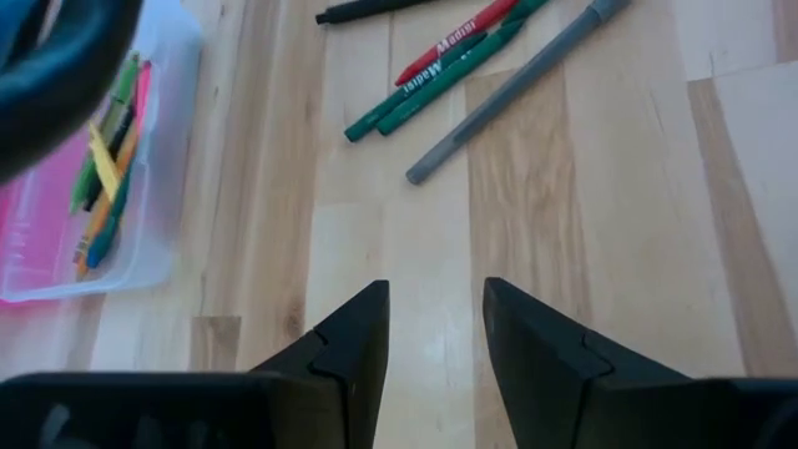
The forward offset of the grey pen at x=430, y=166 from the gripper's fingertips along the approach axis is 10 centimetres.
The alignment correction needed for the red crayon at x=489, y=18 in the gripper frame is 3 centimetres to the right and 9 centimetres up.
Looking through the wrist camera, the vertical separation between the gripper's forward line and the green crayon at x=494, y=43 is 7 centimetres up.
To line the gripper up with the green crayon at x=494, y=43, it needs to move 3 centimetres to the right.
The camera sees the red crayon at x=489, y=18 at a depth of 20 centimetres.
Along the gripper's pointing direction, the green crayon at x=494, y=43 lies ahead of the fingertips by 12 centimetres.
